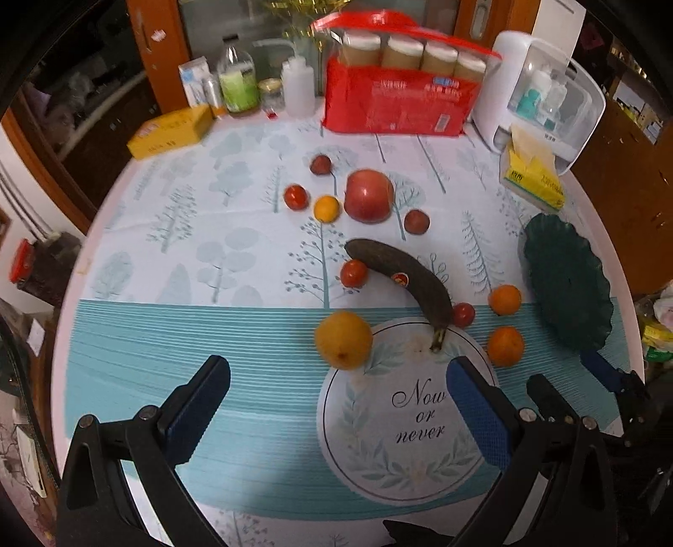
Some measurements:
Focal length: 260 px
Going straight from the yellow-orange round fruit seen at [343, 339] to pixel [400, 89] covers 38.5 cm.
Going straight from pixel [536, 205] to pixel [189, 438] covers 56.1 cm.
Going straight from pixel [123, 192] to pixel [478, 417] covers 60.0 cm.
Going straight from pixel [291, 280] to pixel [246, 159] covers 24.7 cm.
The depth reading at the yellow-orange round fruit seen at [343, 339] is 21.5 cm.
